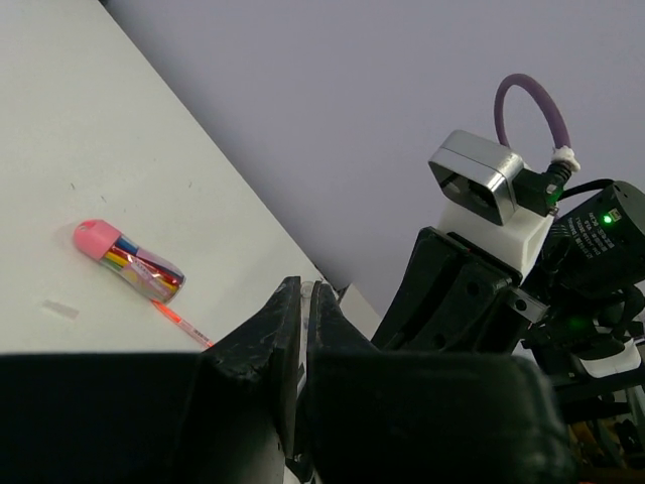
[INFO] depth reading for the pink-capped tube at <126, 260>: 46.0 centimeters
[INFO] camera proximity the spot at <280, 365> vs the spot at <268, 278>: The spot at <280, 365>
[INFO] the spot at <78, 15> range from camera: 63.1 centimeters
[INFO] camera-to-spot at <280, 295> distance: 12.3 centimeters
